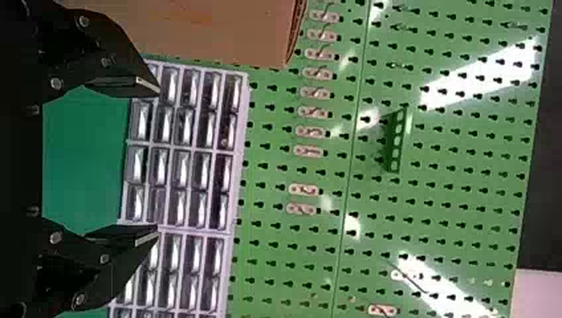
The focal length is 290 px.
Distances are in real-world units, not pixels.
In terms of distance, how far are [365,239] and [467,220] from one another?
270mm

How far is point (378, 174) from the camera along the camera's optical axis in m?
0.72

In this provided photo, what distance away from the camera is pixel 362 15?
729mm

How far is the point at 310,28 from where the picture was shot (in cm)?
72.4

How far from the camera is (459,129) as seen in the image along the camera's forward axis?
0.73 metres

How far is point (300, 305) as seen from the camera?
0.71m

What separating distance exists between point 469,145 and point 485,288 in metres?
0.37

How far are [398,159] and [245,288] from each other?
1.581 feet

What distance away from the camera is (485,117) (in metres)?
0.73

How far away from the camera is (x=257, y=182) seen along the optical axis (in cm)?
70.0

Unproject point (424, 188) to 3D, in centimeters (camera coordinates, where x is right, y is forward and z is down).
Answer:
(36.1, 72.3, 6.9)

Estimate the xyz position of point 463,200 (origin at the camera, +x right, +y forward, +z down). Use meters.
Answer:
(0.462, 0.726, 0.100)

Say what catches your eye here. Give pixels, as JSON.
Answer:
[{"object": "box", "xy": [219, 29]}]

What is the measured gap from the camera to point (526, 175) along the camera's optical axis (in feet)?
2.39

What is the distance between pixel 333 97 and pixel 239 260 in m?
0.47
